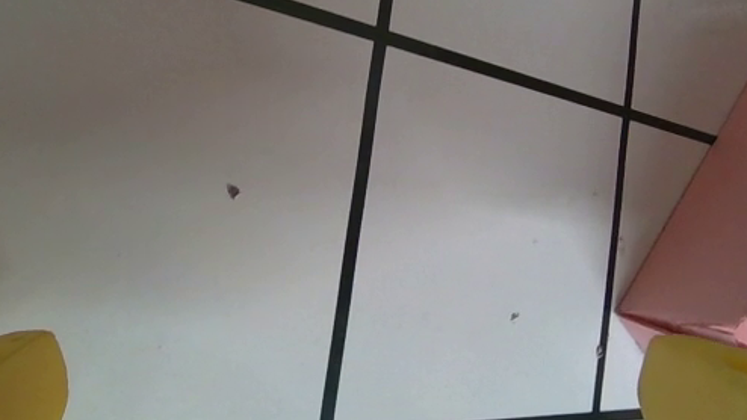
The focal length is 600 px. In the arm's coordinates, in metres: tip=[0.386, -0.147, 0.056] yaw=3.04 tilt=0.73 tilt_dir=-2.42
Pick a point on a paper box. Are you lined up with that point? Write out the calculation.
Paper box: at (734, 274)
Where the gripper would land if lowered vertically: (243, 306)
Offset right in the image ≈ 0.141 m
Offset up in the image ≈ 0.000 m
Image right, in the arm's axes = (cos(yaw), sin(yaw)) = (cos(3.04), sin(3.04)) = (-0.995, 0.101)
Image up, in the arm's axes = (-sin(yaw), cos(yaw)) = (-0.101, -0.995)
Move = offset right × image right + offset up × image up = 0.141 × (-0.995, 0.101) + 0.000 × (-0.101, -0.995) = (-0.140, 0.014) m
Target = tip + move = (0.386, -0.147) + (-0.140, 0.014) = (0.246, -0.133) m
Length of the move = √((-0.140)² + 0.014²) = 0.141 m
Lined up (within 0.02 m)? 0.141 ≥ 0.02, so no
